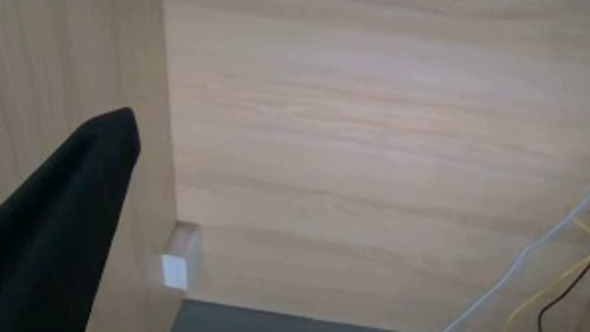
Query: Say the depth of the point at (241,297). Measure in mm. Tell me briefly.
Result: About 1237 mm.
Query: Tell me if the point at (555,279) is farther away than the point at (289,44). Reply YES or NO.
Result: YES.
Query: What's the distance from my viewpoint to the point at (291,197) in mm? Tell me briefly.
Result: About 1058 mm.
